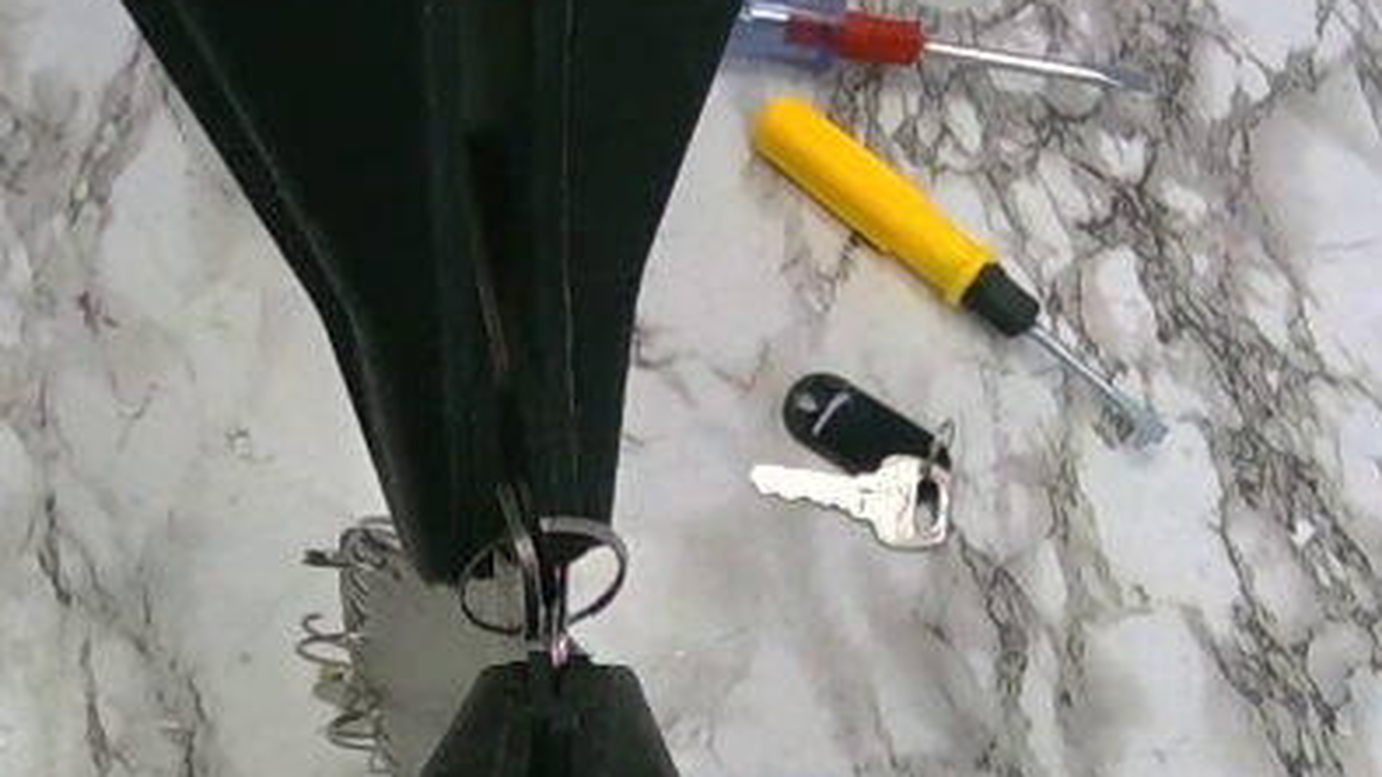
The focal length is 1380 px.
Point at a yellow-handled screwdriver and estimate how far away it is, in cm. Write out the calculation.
Pixel: (799, 141)
Edge pixels: (764, 112), (1163, 431)
Apparent span = √((1163 − 764)² + (431 − 112)²) = 511 px
Real span ≈ 14.6 cm
Depth = focal length × real span ÷ apparent span = 1380 × 14.6 ÷ 511 = 39.4 cm
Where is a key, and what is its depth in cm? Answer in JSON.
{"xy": [900, 502], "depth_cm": 36.7}
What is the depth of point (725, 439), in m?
0.37
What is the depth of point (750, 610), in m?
0.35
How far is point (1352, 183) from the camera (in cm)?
43.4
